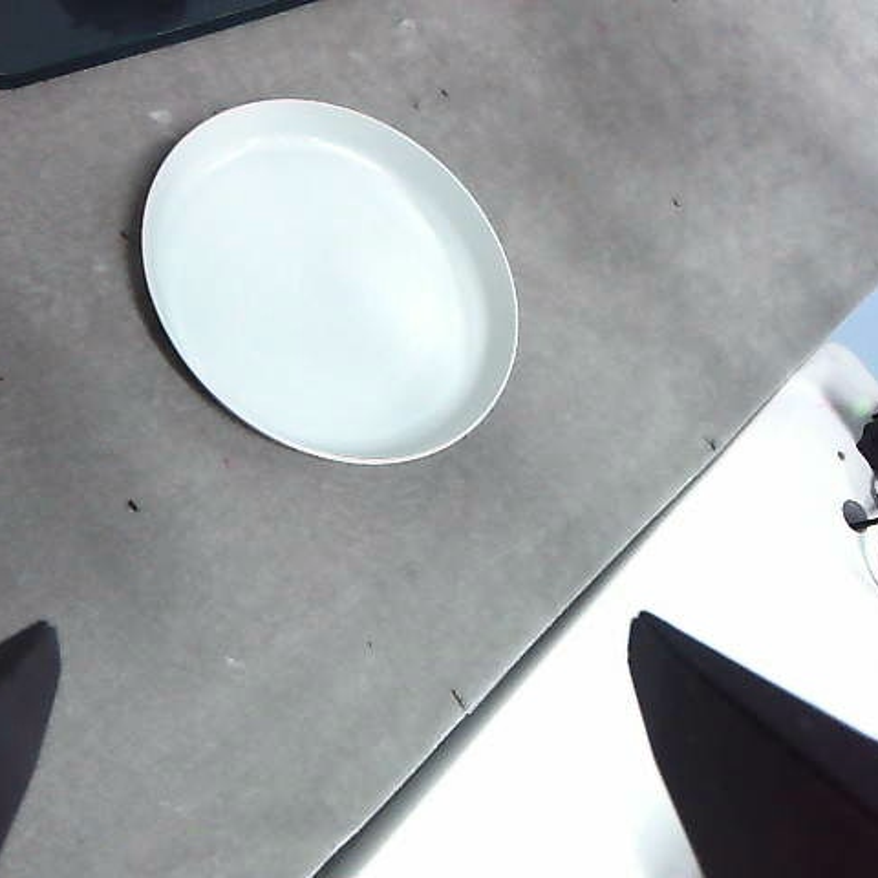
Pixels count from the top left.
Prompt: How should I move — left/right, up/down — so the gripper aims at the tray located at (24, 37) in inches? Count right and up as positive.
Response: (-5.7, 4.3)

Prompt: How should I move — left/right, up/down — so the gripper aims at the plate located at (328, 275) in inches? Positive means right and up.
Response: (-0.4, 0.2)

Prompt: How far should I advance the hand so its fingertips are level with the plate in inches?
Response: 11.7

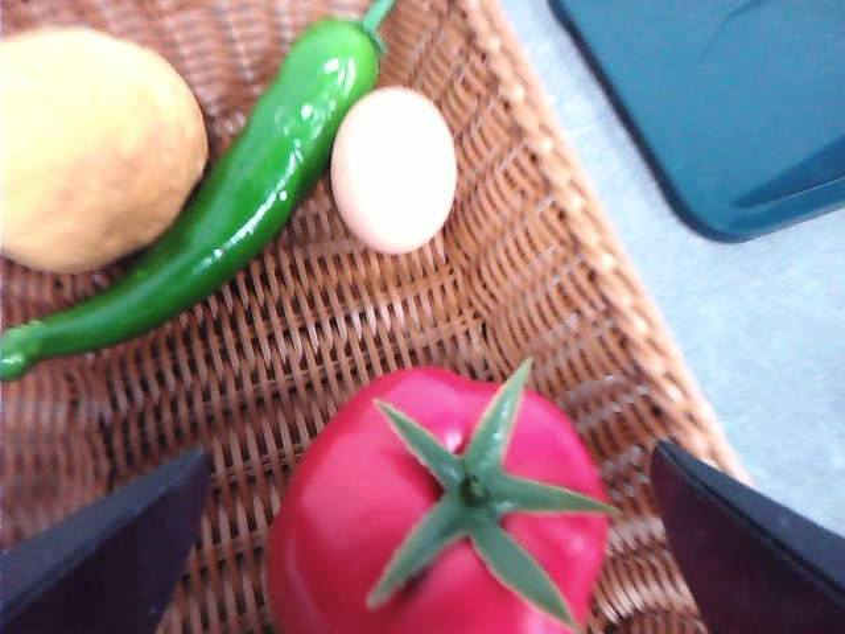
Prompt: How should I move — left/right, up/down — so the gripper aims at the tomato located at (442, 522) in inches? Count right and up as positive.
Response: (0.0, -0.5)

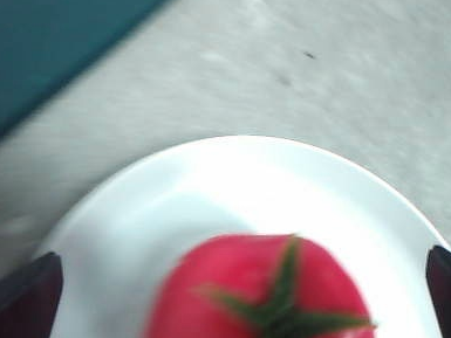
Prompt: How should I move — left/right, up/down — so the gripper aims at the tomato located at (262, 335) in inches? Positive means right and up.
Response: (0.1, -1.4)

